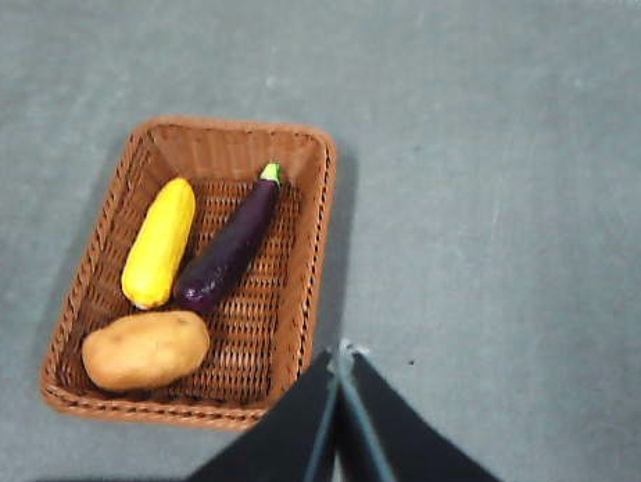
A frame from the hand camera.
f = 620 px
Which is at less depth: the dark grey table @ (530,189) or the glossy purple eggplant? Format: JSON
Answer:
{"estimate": "glossy purple eggplant"}
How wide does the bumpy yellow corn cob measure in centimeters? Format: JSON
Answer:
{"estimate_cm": 4.2}
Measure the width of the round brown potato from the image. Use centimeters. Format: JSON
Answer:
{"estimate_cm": 5.8}
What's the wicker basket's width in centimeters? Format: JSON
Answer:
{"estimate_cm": 18.7}
